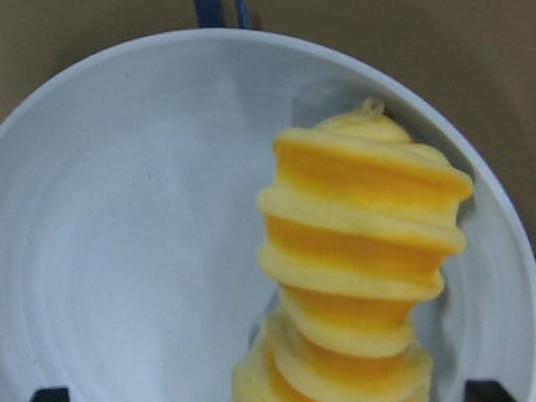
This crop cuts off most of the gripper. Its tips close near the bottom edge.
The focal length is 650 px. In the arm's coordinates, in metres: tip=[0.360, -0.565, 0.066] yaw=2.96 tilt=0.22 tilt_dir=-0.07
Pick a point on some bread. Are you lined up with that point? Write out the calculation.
Bread: pixel (352, 303)
Spot straight below the gripper: (278, 347)
Gap right in the image ≈ 0.022 m
Gap up in the image ≈ 0.015 m
Image right, in the arm's axes = (cos(yaw), sin(yaw)) = (cos(2.96), sin(2.96)) = (-0.984, 0.181)
Image up, in the arm's axes = (-sin(yaw), cos(yaw)) = (-0.181, -0.984)
Move = gap right × image right + gap up × image up = 0.022 × (-0.984, 0.181) + 0.015 × (-0.181, -0.984) = (-0.024, -0.011) m
New position = tip + move = (0.360, -0.565) + (-0.024, -0.011) = (0.336, -0.576) m
Distance to move = √((-0.024)² + (-0.011)²) = 0.026 m
Lined up (within 0.02 m)? 0.026 ≥ 0.02, so no
